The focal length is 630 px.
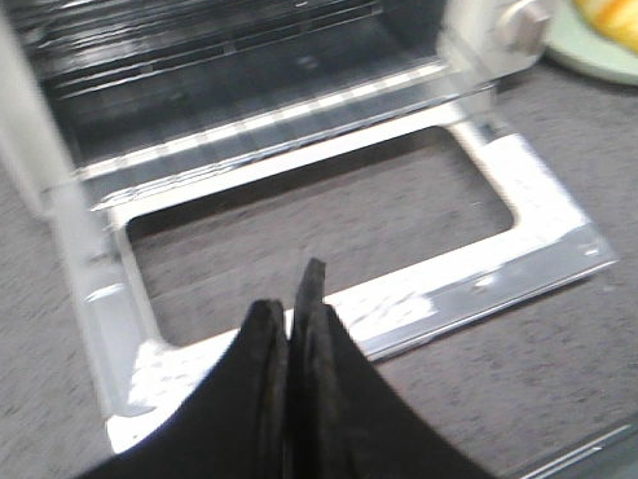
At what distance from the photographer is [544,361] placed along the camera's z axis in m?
0.362

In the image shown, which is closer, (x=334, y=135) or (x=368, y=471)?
(x=368, y=471)

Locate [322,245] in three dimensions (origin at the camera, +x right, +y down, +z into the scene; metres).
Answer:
(0.002, 0.004, 0.397)

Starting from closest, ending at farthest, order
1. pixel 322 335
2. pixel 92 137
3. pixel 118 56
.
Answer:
pixel 322 335
pixel 92 137
pixel 118 56

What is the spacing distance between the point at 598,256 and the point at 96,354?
274 mm

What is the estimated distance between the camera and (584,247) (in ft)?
1.201

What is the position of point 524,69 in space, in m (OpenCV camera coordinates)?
(0.161, -0.134, 0.500)

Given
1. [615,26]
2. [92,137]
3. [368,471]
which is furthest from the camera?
[615,26]

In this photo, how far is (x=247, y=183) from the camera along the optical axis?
380 millimetres

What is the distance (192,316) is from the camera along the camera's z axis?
0.366 m

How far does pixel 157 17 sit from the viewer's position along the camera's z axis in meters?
0.448

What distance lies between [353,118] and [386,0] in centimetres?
13.3

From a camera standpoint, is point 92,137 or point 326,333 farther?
point 92,137

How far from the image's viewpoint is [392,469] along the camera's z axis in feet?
0.221

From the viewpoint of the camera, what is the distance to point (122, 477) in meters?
0.062

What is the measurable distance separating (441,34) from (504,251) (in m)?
0.171

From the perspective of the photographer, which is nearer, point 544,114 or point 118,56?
point 118,56

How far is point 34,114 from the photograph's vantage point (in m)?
0.309

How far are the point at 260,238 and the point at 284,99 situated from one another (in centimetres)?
9.4

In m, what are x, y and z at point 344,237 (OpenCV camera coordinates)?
(0.016, -0.001, 0.402)

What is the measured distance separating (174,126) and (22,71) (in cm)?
11.5

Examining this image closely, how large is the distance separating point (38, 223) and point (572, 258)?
32.1 cm

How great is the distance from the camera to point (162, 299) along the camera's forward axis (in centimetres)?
37.2
